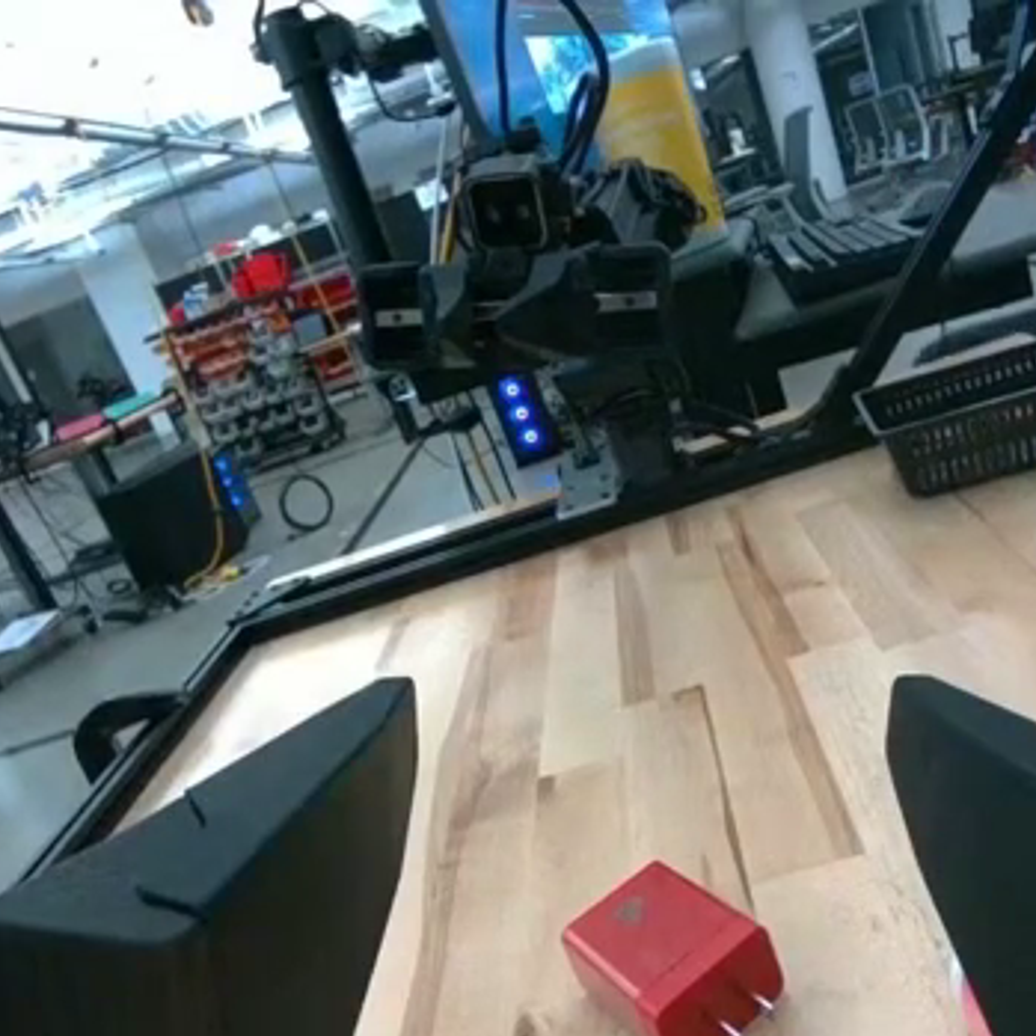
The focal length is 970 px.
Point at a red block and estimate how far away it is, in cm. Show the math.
Position in the image: (669, 957)
Endpoints: (625, 1010), (734, 905)
Size in the image = √((734 - 625)² + (1010 - 905)²) = 151 px
Real size ≈ 4.5 cm
Distance = focal length × real size / size in the image = 970 × 4.5 / 151 = 28.9 cm
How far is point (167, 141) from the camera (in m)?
4.559
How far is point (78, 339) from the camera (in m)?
4.746
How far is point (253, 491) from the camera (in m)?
5.473
